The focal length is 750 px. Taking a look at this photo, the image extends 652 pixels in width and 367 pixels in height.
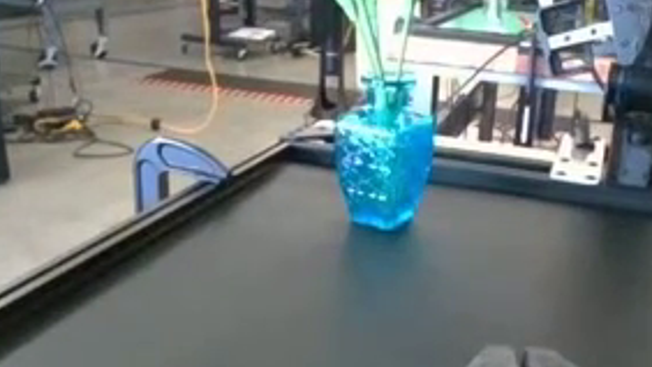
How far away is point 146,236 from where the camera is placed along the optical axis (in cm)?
60.9

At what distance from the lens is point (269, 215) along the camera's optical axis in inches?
26.38

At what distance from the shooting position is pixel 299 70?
5.746m

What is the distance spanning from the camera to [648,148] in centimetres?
68.8

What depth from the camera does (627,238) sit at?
62.9cm

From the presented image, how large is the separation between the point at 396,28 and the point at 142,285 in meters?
0.293

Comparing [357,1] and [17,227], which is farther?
[17,227]

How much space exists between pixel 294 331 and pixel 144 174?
0.317 meters

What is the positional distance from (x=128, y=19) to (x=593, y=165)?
563.9 centimetres

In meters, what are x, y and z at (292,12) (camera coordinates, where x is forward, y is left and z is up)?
(6.061, 0.227, 1.309)

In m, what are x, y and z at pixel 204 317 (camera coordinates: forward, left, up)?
(0.497, 0.076, -0.087)

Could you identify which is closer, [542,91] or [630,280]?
[630,280]

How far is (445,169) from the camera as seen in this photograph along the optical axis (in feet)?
2.531

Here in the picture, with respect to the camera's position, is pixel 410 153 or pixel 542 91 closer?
pixel 410 153

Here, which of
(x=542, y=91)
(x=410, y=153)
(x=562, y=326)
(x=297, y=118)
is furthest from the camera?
(x=297, y=118)

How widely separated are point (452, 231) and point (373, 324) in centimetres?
17.8

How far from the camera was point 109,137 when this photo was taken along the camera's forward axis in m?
4.139

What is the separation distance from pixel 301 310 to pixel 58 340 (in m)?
0.146

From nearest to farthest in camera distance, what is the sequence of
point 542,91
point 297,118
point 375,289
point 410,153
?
1. point 375,289
2. point 410,153
3. point 542,91
4. point 297,118

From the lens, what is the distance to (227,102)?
4.925 meters

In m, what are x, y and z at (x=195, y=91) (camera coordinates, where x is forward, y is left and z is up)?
(5.172, 0.820, 0.589)

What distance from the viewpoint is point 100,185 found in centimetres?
350.8

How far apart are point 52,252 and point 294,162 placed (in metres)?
2.212
